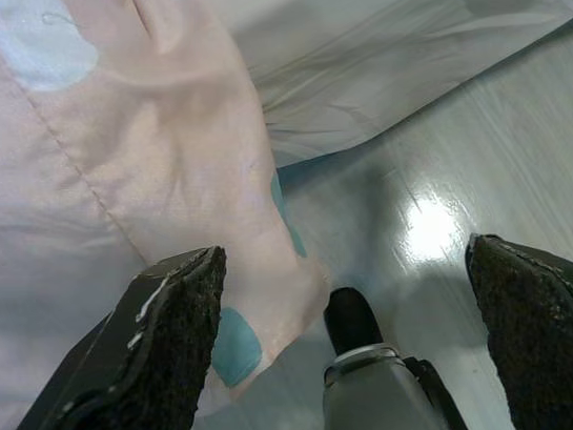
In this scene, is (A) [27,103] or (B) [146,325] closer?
(B) [146,325]

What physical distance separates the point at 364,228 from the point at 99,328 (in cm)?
57.8

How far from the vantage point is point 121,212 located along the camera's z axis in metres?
0.127

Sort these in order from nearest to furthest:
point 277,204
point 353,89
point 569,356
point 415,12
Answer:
point 569,356
point 277,204
point 415,12
point 353,89

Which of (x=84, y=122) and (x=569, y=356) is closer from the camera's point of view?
(x=569, y=356)

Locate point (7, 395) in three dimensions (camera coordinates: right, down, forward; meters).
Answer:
(-0.093, 0.060, 0.147)

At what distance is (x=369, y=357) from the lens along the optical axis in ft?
1.012

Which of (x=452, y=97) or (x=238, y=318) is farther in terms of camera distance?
(x=452, y=97)

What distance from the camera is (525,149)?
61.6cm

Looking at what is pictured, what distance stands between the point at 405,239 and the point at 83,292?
548 mm

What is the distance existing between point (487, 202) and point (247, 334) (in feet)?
1.814

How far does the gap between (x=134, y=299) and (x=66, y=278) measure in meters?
0.065

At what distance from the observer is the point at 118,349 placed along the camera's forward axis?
66 mm

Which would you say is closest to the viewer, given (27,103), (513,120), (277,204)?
(27,103)

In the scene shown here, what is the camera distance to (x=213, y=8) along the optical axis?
0.723 ft

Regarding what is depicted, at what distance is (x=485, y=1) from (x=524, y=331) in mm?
334

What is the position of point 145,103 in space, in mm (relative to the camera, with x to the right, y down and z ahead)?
(-43, -34, 134)

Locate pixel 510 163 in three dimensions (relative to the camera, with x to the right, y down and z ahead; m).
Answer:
(0.333, -0.076, 0.617)

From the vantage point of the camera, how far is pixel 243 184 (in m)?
0.161

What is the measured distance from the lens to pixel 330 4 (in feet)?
0.803

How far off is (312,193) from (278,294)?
47.1 centimetres

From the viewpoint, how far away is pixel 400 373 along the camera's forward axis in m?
0.267

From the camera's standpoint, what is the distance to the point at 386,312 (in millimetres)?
622
